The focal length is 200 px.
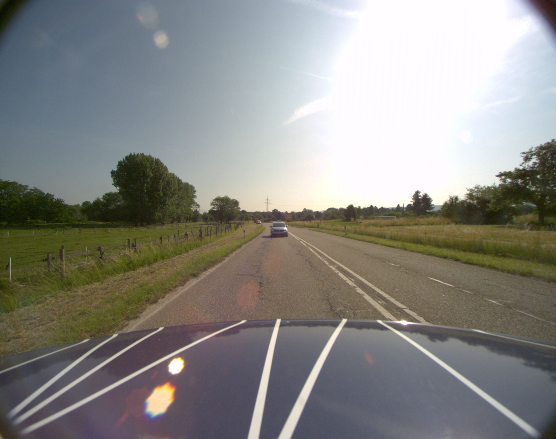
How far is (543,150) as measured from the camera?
18616 mm

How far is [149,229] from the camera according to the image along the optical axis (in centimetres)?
6157

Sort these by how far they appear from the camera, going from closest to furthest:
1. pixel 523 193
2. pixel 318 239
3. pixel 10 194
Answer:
pixel 318 239 < pixel 523 193 < pixel 10 194

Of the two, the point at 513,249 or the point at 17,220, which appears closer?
the point at 513,249

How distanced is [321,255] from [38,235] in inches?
2442

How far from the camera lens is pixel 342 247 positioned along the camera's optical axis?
12.0 meters

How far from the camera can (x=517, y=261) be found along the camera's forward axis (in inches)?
263

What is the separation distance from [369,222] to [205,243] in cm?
2684

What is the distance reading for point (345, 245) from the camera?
12772mm

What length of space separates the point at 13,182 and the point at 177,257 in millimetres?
97089

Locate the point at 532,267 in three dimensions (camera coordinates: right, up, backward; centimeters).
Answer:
(794, -144, -612)

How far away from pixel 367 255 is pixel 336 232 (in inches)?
538

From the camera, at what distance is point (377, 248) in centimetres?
1104

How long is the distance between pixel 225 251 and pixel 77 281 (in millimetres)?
5263

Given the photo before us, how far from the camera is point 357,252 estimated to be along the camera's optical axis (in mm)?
9798

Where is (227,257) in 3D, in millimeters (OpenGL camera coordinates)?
(-2326, -1615, -8854)

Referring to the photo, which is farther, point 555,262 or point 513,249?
point 513,249

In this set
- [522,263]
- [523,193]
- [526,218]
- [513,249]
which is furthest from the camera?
[526,218]

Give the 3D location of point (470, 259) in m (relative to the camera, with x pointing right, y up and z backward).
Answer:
(7.43, -1.46, -7.57)

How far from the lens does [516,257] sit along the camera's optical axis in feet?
22.8

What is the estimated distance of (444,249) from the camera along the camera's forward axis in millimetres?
9524

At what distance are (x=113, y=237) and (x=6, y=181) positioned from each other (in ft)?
212
